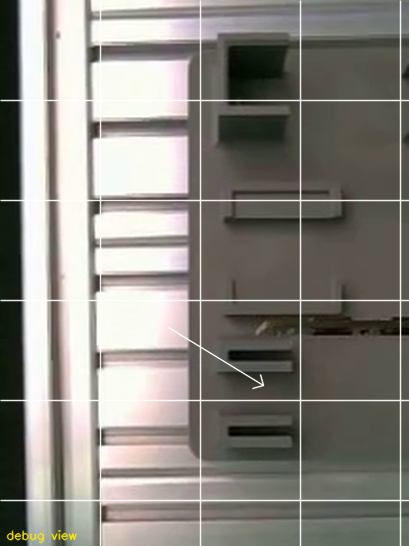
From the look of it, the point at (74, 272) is 389 mm from the camera.
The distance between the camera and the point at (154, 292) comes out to 387 mm.
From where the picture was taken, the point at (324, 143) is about 391 mm away.
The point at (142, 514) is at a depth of 373 mm.
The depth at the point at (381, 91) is 394 mm.
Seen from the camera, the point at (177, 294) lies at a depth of 386 mm.
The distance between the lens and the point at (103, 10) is 409 mm.
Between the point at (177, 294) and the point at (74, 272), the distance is 54 mm.
